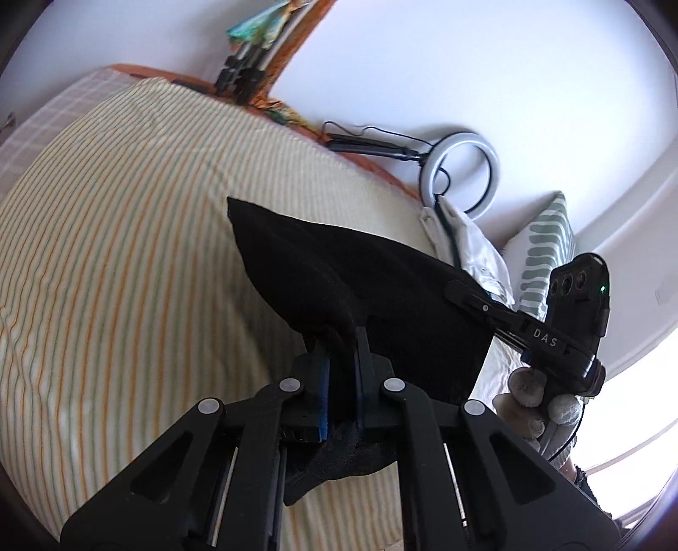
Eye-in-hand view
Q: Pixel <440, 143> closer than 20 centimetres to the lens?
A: nope
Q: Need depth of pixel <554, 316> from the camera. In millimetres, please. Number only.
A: 183
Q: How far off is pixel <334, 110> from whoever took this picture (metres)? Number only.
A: 0.445
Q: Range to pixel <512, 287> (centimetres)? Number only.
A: 76.7
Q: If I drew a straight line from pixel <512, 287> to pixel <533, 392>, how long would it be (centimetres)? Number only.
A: 75.9
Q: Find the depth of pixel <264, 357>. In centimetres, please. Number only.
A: 17.3
